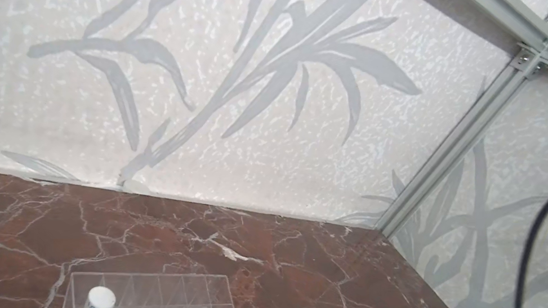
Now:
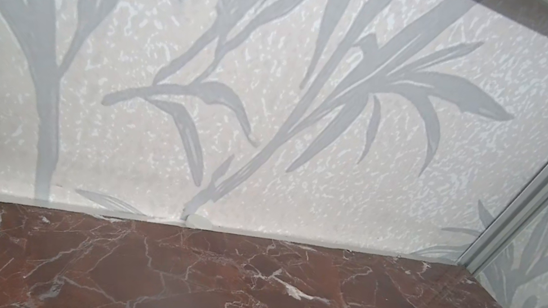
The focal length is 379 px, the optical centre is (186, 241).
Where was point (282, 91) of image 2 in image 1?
[216, 54]
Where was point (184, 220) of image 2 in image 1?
[121, 185]
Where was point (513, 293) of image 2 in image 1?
[420, 253]
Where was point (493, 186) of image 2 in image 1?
[405, 156]
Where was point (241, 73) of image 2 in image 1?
[176, 32]
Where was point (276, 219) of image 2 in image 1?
[213, 186]
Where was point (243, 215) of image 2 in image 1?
[180, 182]
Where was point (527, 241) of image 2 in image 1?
[431, 206]
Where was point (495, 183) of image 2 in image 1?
[406, 154]
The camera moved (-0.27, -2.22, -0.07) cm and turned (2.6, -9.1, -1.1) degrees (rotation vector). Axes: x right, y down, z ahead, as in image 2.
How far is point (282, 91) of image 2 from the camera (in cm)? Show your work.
Same point in image 1: (216, 54)
Lens distortion: small, but non-square pixels can throw off triangulation
Depth ≈ 48.7 cm
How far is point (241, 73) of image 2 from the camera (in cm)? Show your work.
Same point in image 1: (176, 32)
Lens distortion: small, but non-square pixels can throw off triangulation
Depth ≈ 46.3 cm
